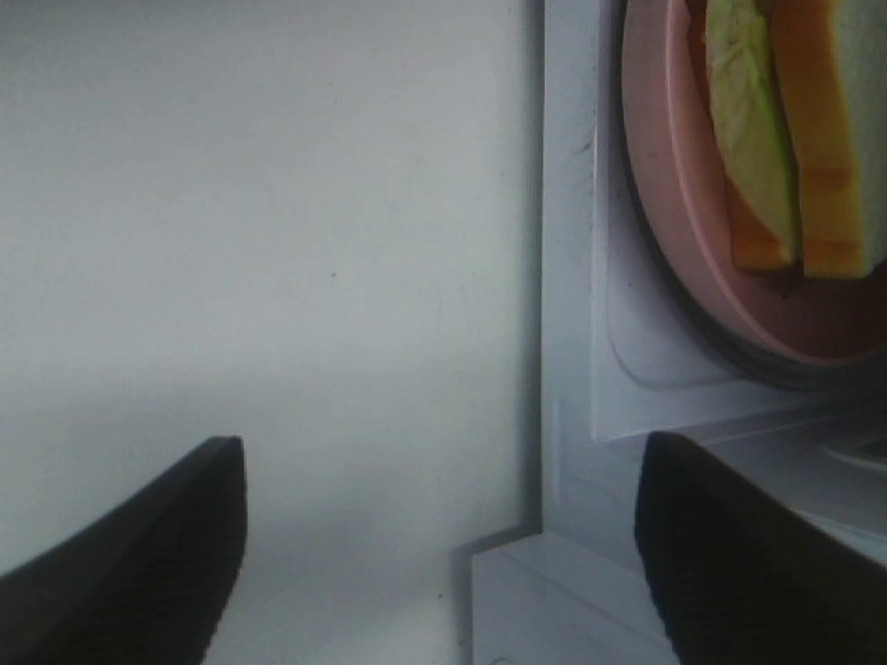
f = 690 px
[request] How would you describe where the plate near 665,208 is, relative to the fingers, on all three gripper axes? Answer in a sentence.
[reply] Move the gripper 7.4 cm right, 2.2 cm up and 11.6 cm forward.
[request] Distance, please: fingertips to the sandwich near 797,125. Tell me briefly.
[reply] Roughly 19.2 cm.
